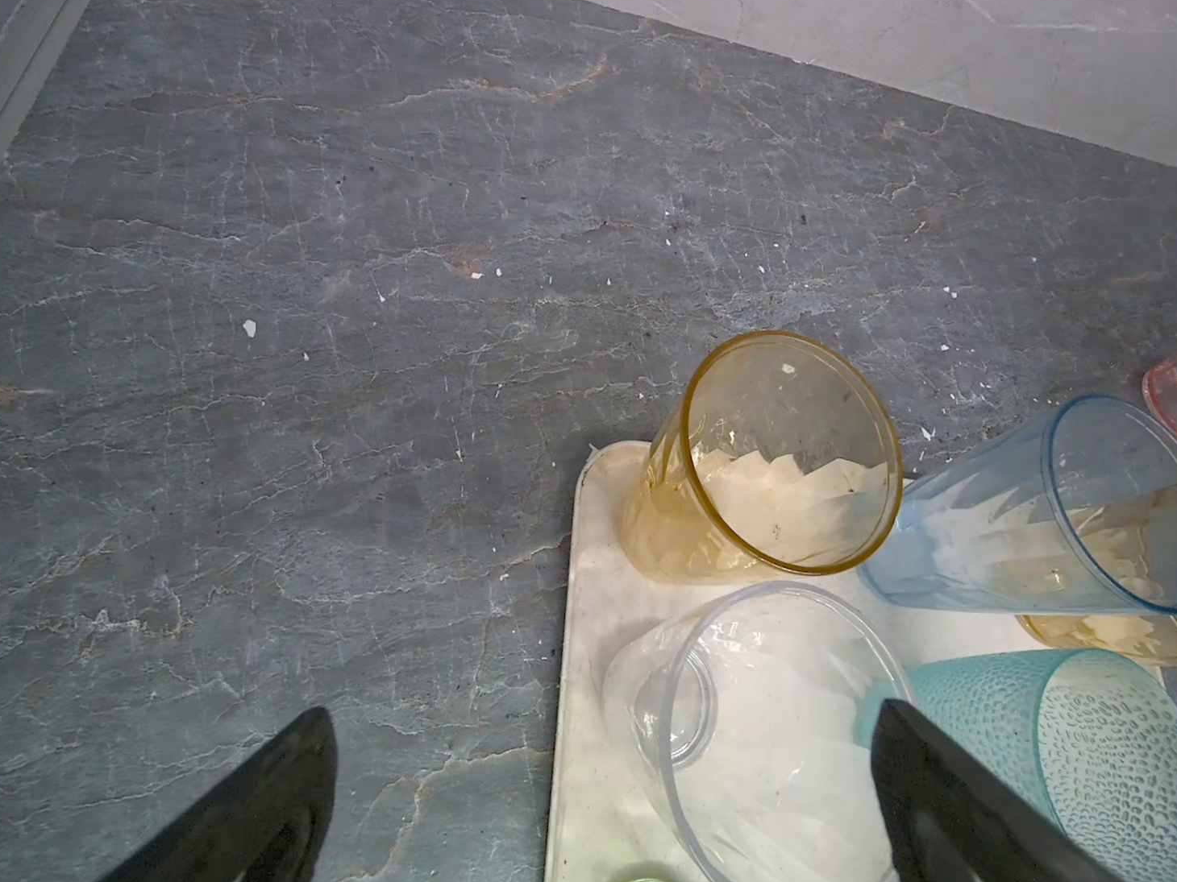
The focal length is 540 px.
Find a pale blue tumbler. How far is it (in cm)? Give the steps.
Position in the image: (1067, 520)
Endpoints: (1042, 416), (1042, 614)
Size in pixels = 614 - 416 = 198 px
True size ≈ 8.1 cm
Depth = focal length · true size / size in pixels = 540 · 8.1 / 198 = 22.1 cm
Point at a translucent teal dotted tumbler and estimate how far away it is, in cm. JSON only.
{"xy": [1067, 722], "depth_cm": 20.3}
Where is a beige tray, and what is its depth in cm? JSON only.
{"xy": [610, 838], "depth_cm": 25.8}
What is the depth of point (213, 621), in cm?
25.5
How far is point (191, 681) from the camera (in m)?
0.246
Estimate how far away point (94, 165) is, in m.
0.317
